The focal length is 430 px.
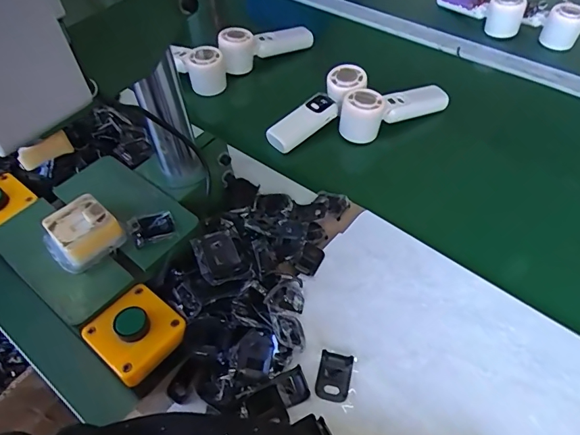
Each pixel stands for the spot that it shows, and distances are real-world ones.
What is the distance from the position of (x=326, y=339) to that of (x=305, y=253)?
9.6 centimetres

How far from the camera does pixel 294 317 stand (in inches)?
16.12

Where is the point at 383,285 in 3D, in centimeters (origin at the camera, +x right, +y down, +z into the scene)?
(9.7, 7.1, 44.5)

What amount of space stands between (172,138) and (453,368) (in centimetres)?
35.1

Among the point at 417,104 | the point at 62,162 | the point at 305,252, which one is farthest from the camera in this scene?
the point at 417,104

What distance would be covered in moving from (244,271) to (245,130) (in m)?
0.44

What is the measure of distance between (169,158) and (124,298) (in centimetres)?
16.1

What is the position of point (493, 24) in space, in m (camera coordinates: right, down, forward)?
(0.351, -0.334, 0.741)

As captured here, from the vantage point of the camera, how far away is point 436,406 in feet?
1.23

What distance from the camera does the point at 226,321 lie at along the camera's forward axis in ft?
1.27

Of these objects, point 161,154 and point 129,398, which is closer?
point 129,398

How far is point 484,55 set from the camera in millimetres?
719

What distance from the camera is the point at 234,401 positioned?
359 mm

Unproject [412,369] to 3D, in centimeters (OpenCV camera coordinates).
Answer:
(11.2, 13.9, 39.3)

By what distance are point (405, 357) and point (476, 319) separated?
80 millimetres

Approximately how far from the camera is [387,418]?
1.220 ft

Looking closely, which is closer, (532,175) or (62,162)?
(62,162)

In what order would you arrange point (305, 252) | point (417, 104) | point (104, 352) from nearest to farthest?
point (104, 352) < point (305, 252) < point (417, 104)

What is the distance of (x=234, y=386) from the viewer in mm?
369

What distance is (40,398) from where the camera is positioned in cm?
47.0

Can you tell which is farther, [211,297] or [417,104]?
[417,104]

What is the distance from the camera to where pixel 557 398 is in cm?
36.7

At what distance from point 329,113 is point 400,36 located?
0.29m
